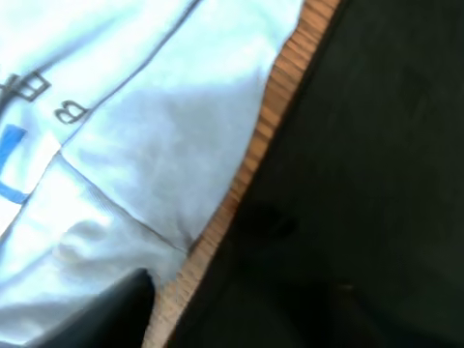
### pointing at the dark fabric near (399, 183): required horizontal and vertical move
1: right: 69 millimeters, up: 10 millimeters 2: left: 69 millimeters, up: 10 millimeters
1

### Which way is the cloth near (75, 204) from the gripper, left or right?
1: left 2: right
1

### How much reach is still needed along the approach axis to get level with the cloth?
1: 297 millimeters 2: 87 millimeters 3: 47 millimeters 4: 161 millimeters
3

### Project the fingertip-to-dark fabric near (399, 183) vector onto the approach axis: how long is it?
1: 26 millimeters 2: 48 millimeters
2

